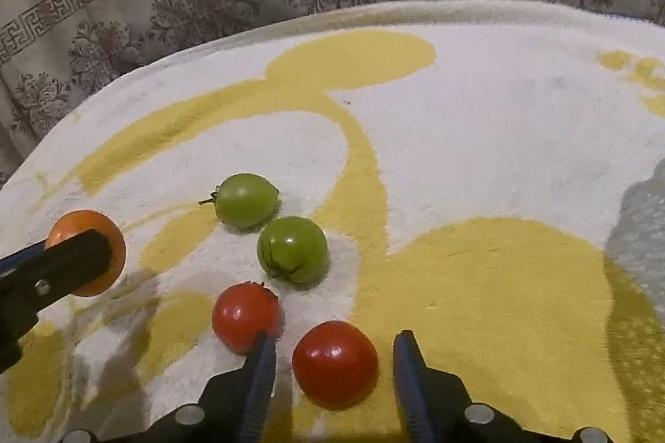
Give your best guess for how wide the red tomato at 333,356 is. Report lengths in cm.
2.9 cm
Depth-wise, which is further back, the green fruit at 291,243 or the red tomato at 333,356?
the green fruit
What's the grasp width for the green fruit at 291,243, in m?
0.029 m
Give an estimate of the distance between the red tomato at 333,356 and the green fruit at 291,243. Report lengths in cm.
5.3 cm
